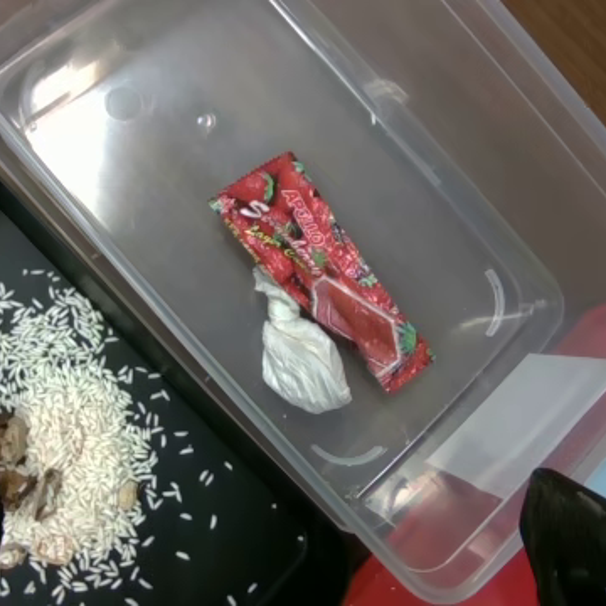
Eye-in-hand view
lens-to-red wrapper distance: 0.28m
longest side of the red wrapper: 0.13m
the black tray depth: 0.28m
